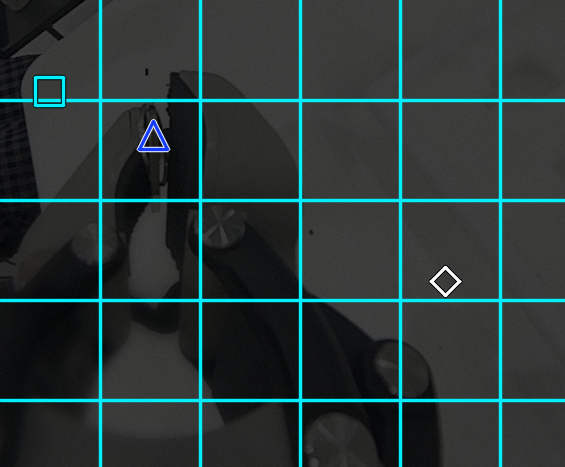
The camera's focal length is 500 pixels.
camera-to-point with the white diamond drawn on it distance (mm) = 443
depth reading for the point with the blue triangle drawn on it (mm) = 111
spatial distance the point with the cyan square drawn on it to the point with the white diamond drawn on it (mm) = 580
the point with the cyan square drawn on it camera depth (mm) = 670
